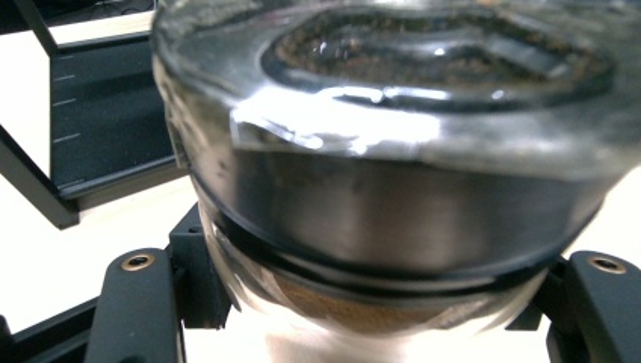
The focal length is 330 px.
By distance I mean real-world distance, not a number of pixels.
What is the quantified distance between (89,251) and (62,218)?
0.03 metres

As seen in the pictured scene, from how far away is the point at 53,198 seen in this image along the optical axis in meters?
0.18

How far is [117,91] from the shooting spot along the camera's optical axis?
26.3 centimetres

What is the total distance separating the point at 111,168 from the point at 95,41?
0.609ft

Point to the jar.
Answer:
(393, 152)

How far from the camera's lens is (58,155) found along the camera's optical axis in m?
0.22

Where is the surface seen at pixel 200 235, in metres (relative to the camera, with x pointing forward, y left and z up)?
(0.078, 0.028, -0.013)

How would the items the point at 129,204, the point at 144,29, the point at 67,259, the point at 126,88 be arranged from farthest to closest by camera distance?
1. the point at 144,29
2. the point at 126,88
3. the point at 129,204
4. the point at 67,259

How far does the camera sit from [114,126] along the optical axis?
236 millimetres

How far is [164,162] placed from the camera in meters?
0.21

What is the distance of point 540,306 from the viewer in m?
0.07

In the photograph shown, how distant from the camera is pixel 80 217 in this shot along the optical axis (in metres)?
0.20

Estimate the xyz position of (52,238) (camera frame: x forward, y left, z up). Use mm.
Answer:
(192, 158, -34)

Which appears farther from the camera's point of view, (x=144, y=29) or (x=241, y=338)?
(x=144, y=29)

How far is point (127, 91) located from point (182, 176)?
9.8cm

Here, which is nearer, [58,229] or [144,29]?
[58,229]

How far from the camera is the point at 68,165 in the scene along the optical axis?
0.21 metres

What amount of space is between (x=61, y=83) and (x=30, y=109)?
34mm
